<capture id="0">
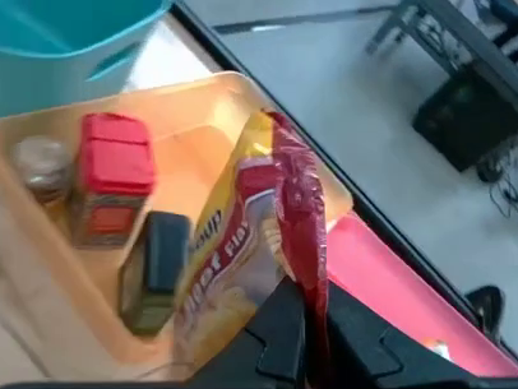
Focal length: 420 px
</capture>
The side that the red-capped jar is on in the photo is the left.
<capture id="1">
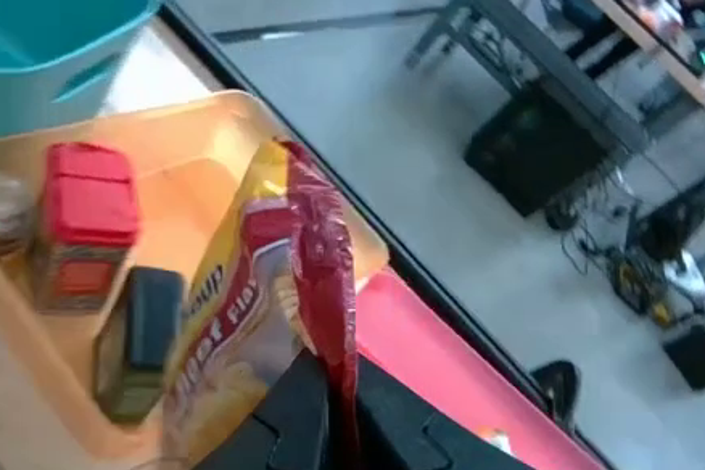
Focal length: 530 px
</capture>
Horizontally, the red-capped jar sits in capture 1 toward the left.
